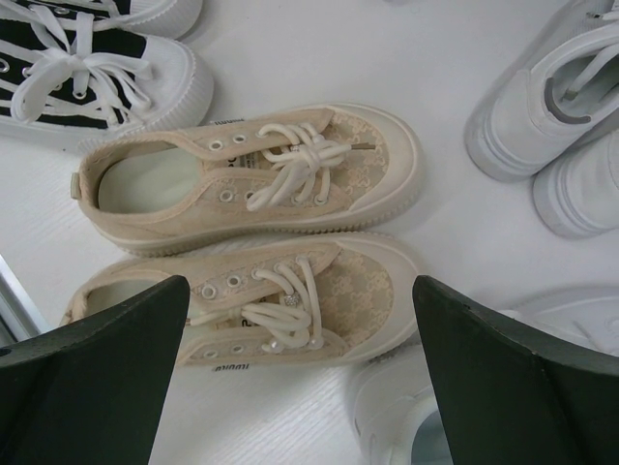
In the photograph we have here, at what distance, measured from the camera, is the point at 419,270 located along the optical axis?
25.9cm

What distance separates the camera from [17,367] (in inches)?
2.54

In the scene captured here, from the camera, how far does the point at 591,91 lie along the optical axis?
273mm

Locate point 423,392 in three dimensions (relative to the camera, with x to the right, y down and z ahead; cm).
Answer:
(6.5, 9.0, 21.5)

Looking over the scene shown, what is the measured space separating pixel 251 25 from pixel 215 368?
0.286 metres

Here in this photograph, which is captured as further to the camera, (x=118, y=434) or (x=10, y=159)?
(x=10, y=159)

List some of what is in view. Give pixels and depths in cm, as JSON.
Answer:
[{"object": "beige sneakers", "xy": [251, 174], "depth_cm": 23.2}, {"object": "larger white sneakers", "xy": [551, 107], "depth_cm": 24.3}]

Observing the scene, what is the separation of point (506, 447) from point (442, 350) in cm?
3.9

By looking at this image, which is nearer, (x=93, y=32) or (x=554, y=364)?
(x=554, y=364)

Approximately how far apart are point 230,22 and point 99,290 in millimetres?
253

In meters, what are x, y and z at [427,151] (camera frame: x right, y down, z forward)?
(0.100, -0.071, 0.322)

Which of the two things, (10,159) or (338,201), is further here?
(10,159)

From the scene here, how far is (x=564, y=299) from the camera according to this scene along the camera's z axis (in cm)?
28.9

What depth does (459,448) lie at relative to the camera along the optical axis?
10.7 centimetres

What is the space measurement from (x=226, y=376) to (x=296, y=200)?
0.494 ft

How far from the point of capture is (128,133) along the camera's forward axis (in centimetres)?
27.5

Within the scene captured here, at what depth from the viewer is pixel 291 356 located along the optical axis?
0.243m

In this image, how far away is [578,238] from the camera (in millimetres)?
305
